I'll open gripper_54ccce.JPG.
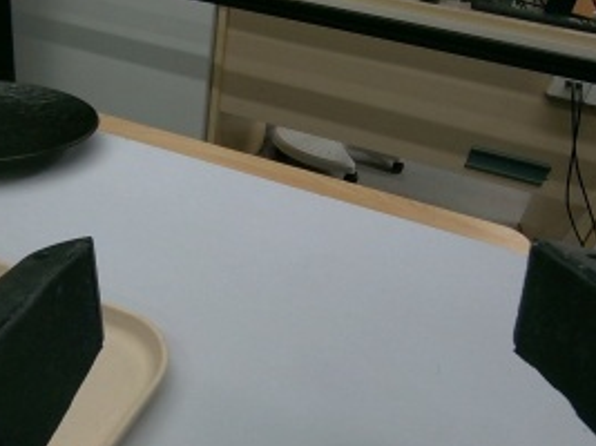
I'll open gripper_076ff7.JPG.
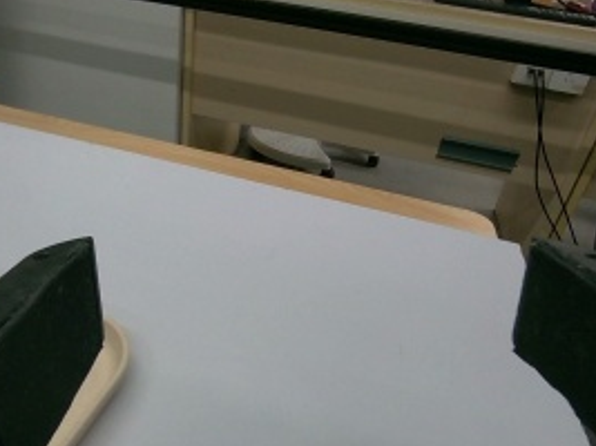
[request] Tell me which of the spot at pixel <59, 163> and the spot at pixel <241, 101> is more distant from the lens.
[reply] The spot at pixel <241, 101> is further.
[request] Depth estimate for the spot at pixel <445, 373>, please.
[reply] Its depth is about 26.1 cm.
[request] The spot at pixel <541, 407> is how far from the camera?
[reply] 25.2 cm, roughly.
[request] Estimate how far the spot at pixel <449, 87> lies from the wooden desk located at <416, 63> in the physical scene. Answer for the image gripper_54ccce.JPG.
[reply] About 10.8 cm, straight-line.
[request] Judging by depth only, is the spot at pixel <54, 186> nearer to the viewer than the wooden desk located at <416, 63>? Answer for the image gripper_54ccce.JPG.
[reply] Yes.
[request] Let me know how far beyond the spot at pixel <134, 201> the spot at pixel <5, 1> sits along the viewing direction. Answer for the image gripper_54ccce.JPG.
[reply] by 90.0 cm
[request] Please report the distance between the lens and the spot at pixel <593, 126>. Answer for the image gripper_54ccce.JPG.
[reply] Roughly 122.8 cm from the viewpoint.
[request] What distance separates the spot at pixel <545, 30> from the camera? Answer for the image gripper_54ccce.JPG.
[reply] 116.8 cm, roughly.
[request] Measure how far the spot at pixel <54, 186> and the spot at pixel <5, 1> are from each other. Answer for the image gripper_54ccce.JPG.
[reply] Around 123.1 cm, point to point.
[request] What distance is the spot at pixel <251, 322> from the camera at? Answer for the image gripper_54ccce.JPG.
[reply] I'd estimate 27.0 cm.
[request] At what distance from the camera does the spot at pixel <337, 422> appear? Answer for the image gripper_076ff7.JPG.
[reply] 22.2 cm from the camera.
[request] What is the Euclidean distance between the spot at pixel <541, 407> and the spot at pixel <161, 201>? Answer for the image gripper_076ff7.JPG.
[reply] Just about 28.5 cm.
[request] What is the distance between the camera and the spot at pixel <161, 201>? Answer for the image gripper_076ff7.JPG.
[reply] Estimated at 37.8 cm.
